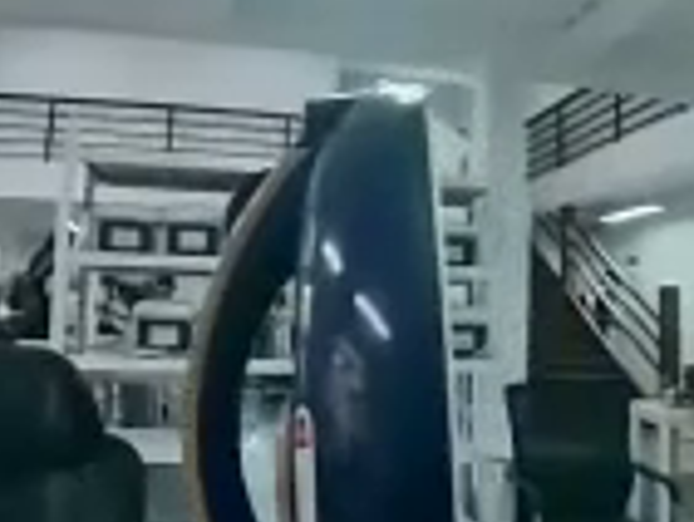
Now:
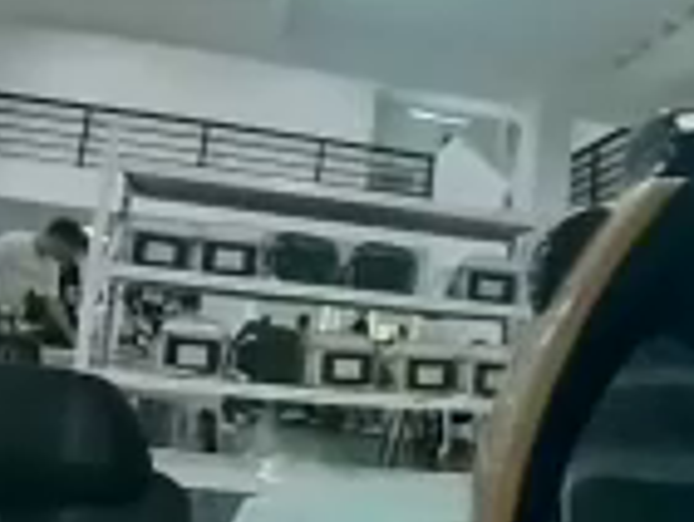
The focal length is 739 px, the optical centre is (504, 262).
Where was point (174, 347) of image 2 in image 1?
[146, 328]
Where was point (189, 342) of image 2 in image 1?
[160, 323]
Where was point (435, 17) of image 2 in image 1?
out of view
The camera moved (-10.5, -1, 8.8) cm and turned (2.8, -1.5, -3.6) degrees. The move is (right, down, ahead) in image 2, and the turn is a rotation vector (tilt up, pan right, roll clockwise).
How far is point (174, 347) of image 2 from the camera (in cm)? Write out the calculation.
In image 1: (146, 328)
Lens distortion: too large to triangulate
Depth ≈ 284.1 cm
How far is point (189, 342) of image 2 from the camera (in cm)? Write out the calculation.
In image 1: (160, 323)
Lens distortion: too large to triangulate
Depth ≈ 286.4 cm
